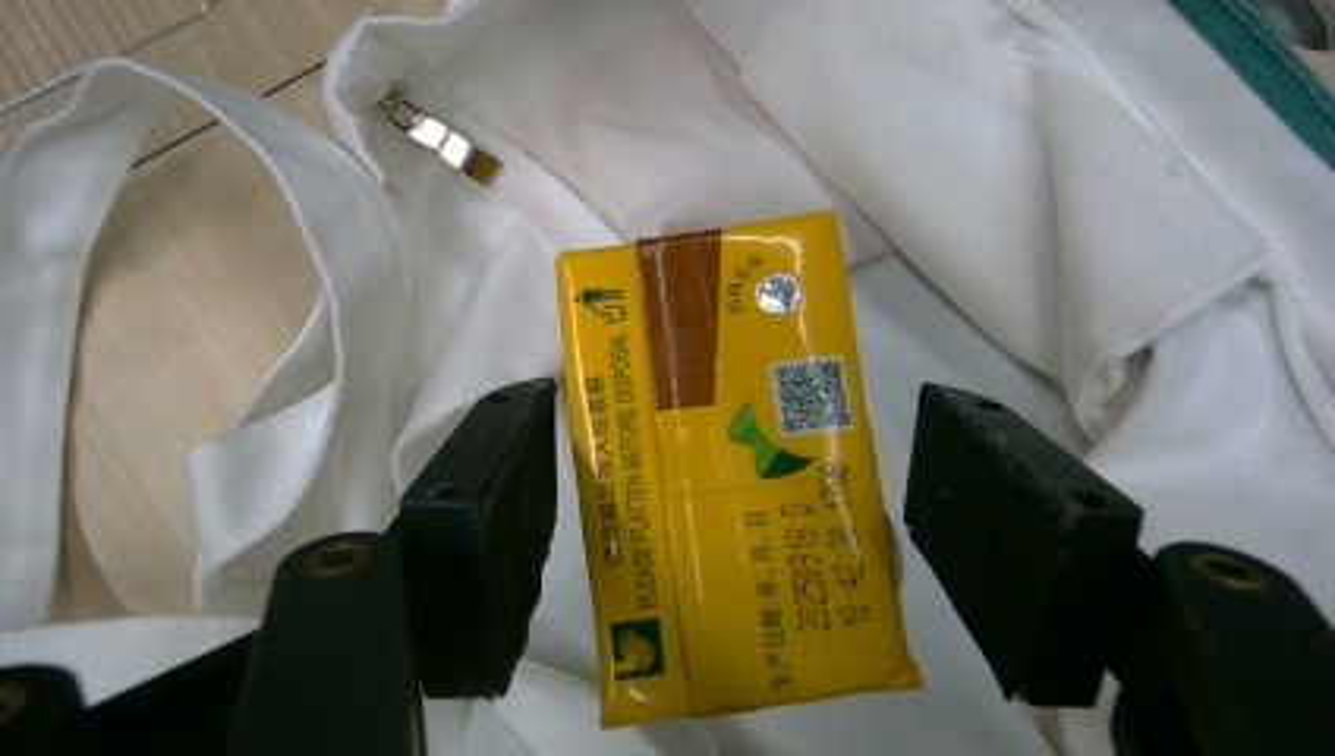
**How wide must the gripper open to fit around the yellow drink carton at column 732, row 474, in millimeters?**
Approximately 38 millimeters

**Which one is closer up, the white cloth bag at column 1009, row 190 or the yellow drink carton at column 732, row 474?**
The yellow drink carton

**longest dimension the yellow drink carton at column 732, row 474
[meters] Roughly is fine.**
Approximately 0.06 meters

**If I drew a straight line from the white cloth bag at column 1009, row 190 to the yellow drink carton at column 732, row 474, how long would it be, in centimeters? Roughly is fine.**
Approximately 13 centimeters

